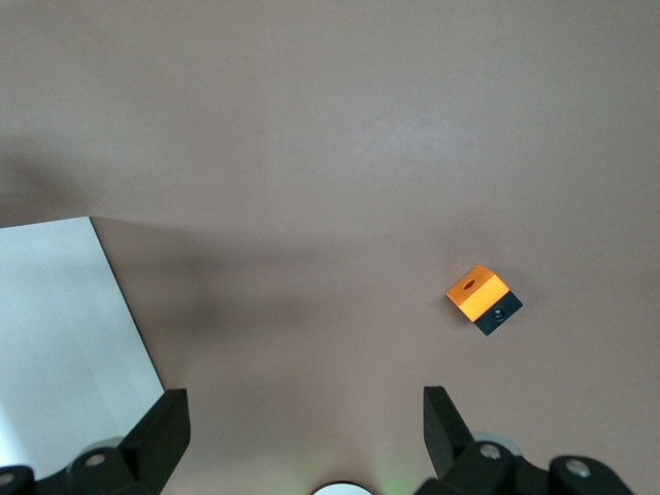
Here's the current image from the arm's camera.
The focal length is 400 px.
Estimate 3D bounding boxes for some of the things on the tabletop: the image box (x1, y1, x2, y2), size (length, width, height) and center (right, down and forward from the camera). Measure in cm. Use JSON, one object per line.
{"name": "orange and black block", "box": [447, 265, 523, 335], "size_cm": [7.5, 7.1, 7.5], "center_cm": [22.9, 7.5, 60.6]}

